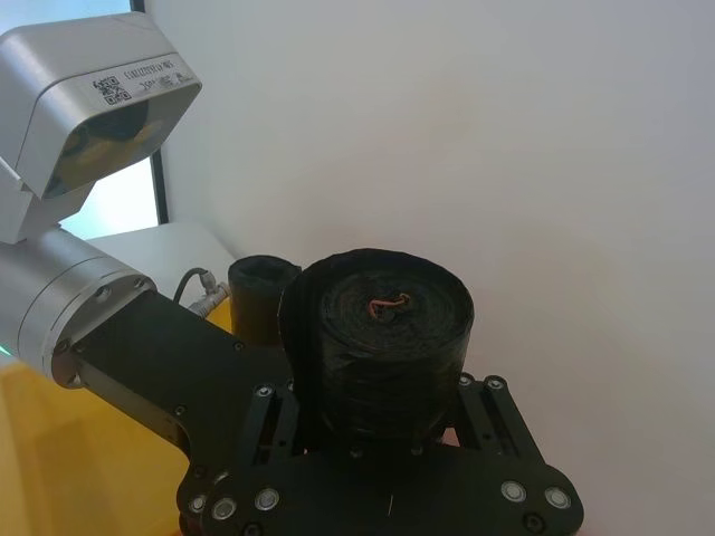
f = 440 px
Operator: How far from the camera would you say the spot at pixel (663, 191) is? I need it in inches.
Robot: Depth: 7.2 in.
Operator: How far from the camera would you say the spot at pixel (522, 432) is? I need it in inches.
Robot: Depth: 5.1 in.
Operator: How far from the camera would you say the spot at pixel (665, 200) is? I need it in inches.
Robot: Depth: 7.2 in.
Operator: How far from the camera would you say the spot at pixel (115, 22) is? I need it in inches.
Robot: Depth: 4.2 in.
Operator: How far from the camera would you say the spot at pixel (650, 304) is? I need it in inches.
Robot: Depth: 7.8 in.
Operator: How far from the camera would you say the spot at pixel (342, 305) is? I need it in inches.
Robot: Depth: 4.7 in.
